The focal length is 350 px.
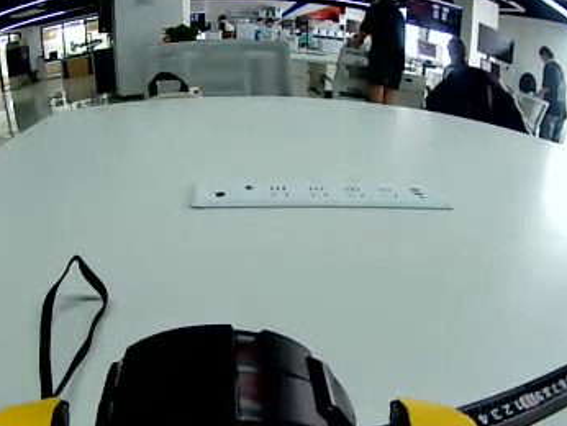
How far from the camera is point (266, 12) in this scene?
5420 millimetres

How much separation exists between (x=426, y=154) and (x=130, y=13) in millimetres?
5175

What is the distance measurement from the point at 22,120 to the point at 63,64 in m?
1.722

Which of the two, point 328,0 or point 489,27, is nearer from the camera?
point 489,27

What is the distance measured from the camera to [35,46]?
172.86 inches

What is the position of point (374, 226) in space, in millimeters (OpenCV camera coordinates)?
(87, 12, 322)

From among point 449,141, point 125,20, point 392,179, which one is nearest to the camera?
point 392,179

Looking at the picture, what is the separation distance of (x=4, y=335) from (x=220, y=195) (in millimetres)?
244

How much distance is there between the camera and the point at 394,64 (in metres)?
2.601

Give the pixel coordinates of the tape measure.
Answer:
[223, 415]

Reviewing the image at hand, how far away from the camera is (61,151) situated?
479 mm

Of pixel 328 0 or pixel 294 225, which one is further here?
pixel 328 0

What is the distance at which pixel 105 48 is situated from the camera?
447.1 centimetres

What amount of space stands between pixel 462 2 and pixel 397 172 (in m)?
6.634

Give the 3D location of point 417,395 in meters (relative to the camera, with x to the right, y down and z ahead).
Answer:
(0.078, 0.100, 0.164)

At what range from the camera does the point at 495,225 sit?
353 millimetres

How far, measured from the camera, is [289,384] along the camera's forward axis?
85 mm

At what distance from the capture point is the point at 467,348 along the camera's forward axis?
19.6 cm
